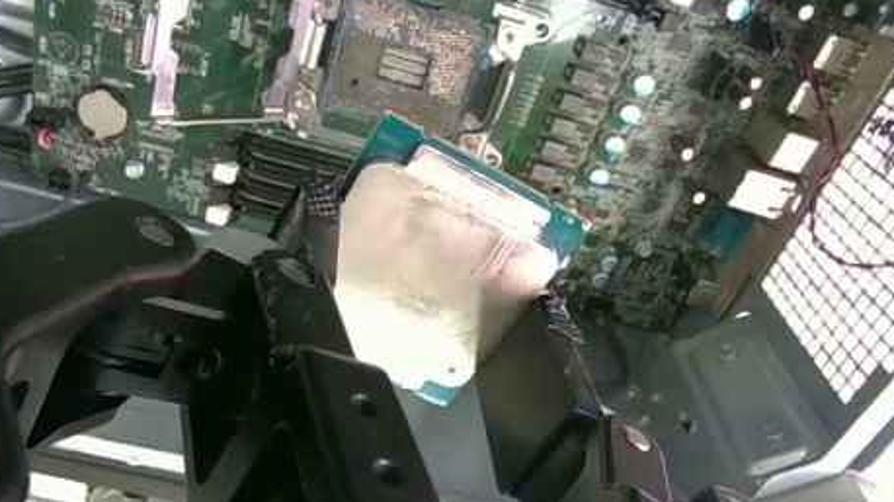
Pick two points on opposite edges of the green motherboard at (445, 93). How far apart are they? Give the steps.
Real span ~ 29.9 cm
Opposite edges: (36, 93), (779, 93)
Span in pixels = 779 - 36 = 743 px
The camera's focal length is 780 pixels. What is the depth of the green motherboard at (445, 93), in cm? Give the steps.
Depth = focal length * real span / span in pixels = 780 * 29.9 / 743 = 31.4 cm
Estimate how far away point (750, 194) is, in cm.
30.2
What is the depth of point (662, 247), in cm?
35.0
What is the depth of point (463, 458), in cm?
27.5
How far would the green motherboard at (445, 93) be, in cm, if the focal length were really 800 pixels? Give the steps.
Depth = focal length * real span / span in pixels = 800 * 29.9 / 743 = 32.2 cm
